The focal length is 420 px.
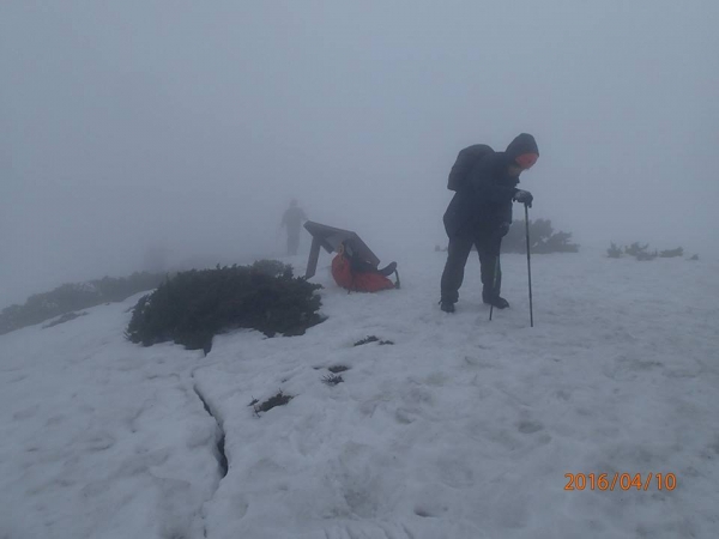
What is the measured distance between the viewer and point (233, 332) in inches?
247

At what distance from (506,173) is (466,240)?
43.2 inches

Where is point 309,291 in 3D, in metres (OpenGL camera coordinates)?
(-0.84, -0.37, -7.10)

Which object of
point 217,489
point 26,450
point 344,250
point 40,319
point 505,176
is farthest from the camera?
point 40,319

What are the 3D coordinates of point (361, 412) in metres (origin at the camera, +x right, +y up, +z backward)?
(0.02, -1.21, -3.57)

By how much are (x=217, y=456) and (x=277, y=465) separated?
1.90 feet

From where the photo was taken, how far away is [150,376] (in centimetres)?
490

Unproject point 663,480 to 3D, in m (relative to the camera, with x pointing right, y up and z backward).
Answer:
(1.81, -1.26, -2.51)

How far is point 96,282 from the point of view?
52.2ft

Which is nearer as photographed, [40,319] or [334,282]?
[334,282]

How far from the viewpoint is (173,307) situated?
20.9 ft

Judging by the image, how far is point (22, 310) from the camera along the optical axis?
13.9 meters

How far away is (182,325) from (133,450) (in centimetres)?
302

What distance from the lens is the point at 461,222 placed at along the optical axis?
6.20 m

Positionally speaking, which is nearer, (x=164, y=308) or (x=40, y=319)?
(x=164, y=308)

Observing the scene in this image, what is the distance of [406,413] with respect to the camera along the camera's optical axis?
3479 millimetres

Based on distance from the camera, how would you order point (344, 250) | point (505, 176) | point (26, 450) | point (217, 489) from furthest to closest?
point (344, 250), point (505, 176), point (26, 450), point (217, 489)

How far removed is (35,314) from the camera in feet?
45.2

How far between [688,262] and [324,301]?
8.41 meters

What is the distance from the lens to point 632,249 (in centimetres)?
1192

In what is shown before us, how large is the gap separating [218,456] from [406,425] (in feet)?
4.81

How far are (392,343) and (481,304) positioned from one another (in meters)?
2.14

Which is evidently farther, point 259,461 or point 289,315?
point 289,315
